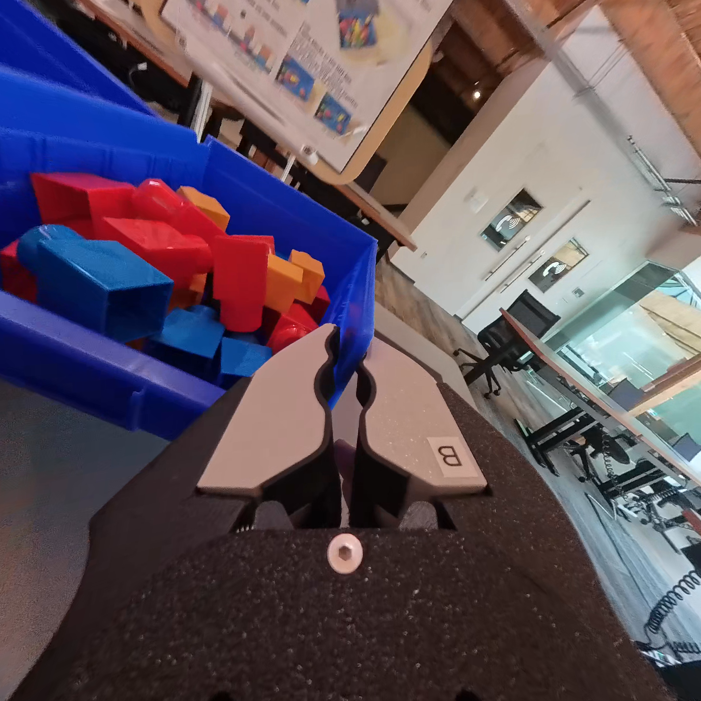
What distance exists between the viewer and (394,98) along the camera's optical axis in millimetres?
422

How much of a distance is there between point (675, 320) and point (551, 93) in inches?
140.95

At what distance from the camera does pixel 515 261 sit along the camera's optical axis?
455.7 cm

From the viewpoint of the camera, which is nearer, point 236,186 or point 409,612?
point 409,612

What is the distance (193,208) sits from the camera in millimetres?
209

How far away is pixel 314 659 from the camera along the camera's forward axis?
0.129 feet

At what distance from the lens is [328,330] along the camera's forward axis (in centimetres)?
11.9

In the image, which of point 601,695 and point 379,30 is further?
point 379,30

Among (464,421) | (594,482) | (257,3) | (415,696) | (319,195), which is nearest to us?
(415,696)

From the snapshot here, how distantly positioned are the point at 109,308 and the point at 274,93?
17.16 inches

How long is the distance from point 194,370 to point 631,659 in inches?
7.09

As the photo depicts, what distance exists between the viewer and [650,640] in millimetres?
1695

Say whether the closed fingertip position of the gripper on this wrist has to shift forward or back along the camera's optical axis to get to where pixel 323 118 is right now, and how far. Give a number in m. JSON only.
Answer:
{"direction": "forward", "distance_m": 0.276}

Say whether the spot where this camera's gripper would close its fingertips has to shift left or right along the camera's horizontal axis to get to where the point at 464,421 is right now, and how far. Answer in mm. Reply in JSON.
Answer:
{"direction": "right", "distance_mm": 33}

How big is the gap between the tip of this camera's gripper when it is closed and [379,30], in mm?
487

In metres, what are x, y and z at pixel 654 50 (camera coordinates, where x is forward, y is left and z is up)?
(2.838, -2.936, 2.898)

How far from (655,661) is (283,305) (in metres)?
2.66

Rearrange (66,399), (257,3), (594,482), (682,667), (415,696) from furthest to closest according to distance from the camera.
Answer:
(594,482), (682,667), (257,3), (66,399), (415,696)

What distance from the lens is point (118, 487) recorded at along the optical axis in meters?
0.16

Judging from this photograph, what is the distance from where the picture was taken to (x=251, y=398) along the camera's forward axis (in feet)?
0.28

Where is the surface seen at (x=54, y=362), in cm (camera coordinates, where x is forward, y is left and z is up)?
(10.3, 10.4, -0.4)

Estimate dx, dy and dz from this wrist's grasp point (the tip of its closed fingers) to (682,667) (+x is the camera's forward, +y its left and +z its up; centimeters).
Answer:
(77.2, -103.8, -99.7)

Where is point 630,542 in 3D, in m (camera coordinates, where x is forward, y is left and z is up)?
(2.670, -2.544, -1.742)

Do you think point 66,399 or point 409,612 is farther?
point 66,399

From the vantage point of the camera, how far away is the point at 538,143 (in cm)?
376.7

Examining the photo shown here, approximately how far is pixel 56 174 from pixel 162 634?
24.4cm

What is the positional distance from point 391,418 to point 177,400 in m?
0.08
